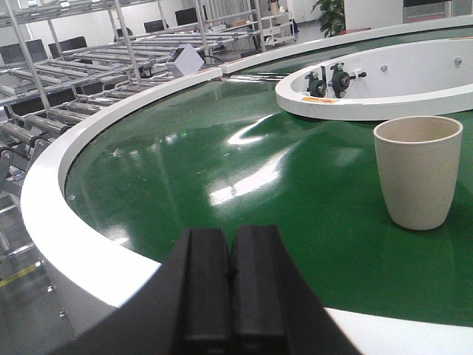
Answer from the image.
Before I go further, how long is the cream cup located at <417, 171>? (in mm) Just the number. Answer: 118
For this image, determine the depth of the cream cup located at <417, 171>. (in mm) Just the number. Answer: 339
